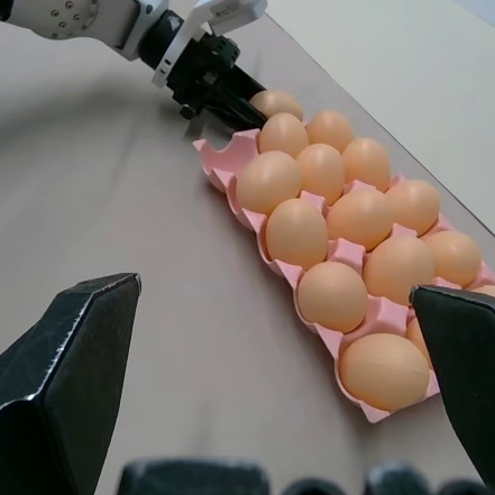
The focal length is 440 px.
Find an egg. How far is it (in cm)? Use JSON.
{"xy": [383, 370], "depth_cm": 21.6}
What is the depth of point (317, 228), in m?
0.263
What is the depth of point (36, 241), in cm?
27.8
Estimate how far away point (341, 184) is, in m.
0.311
